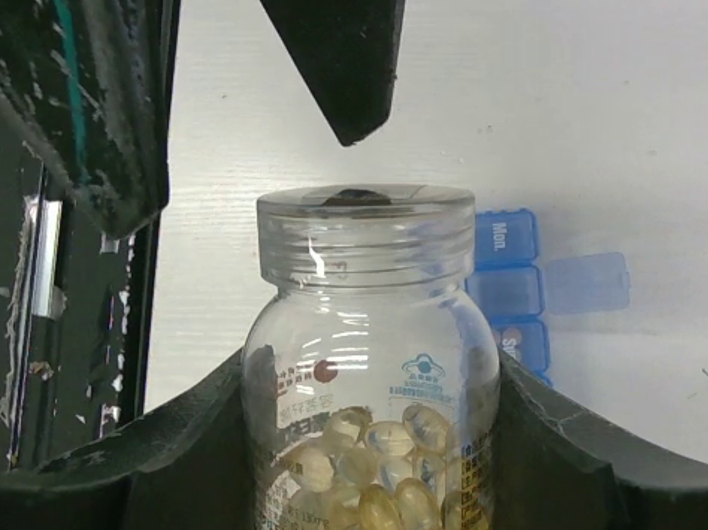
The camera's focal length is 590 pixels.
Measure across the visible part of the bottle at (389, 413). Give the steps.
Actual span ≈ 4.6 cm
Edge pixels: (244, 413), (495, 413)
Apparent span = 495 − 244 = 251 px
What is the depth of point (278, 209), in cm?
9.6
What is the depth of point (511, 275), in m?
0.298
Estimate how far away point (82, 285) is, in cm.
33.7
